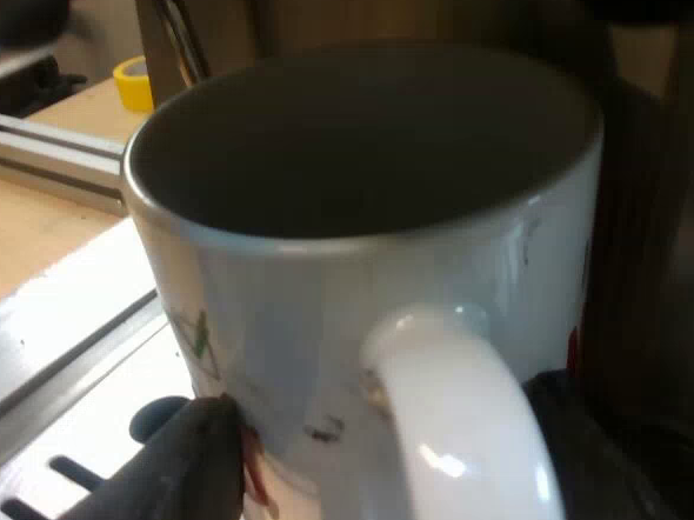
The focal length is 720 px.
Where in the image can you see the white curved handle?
(465,430)

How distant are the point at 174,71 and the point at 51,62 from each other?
0.66 metres

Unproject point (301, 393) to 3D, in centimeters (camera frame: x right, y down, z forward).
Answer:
(-0.7, 2.1, 11.0)

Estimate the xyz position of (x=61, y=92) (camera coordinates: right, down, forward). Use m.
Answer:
(-0.298, -0.175, 0.774)

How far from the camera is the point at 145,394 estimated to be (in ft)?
0.70

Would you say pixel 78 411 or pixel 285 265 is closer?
pixel 285 265

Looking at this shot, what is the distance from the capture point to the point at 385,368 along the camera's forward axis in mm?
104

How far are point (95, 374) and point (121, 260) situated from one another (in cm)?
6.9

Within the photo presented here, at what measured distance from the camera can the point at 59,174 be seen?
44.7 cm

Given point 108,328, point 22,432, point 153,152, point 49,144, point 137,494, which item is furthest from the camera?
point 49,144

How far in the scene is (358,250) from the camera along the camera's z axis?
102 millimetres

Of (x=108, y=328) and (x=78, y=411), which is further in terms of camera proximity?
(x=108, y=328)

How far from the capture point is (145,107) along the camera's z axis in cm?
54.6

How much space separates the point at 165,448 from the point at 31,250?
0.34 m

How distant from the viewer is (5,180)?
1.581 feet

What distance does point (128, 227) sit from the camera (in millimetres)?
310

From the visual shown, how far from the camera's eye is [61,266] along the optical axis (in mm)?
290

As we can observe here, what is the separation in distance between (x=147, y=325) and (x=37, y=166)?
25.4 cm
